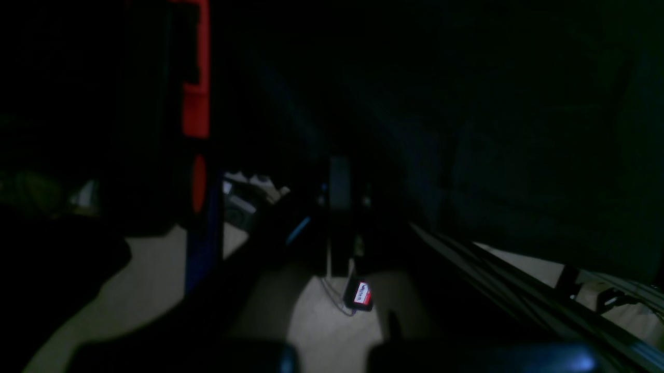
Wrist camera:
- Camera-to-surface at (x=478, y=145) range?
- 6.2 inches.
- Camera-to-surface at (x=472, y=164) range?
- 6.2 inches.
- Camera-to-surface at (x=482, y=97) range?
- 6.0 inches.
